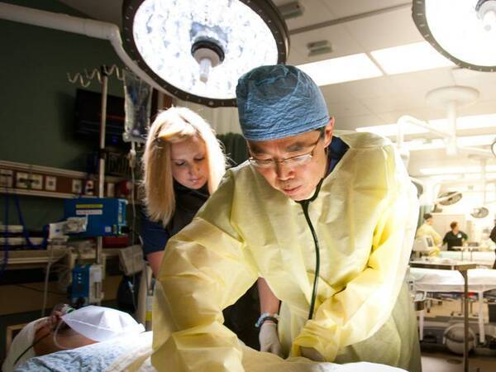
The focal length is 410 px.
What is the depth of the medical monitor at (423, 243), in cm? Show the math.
Edge pixels: (413, 246), (433, 246)
True size ~ 19.1 cm
Size in pixels = 433 - 413 = 20 px
Distance = focal length * true size / size in pixels = 410 * 19.1 / 20 = 391.6 cm
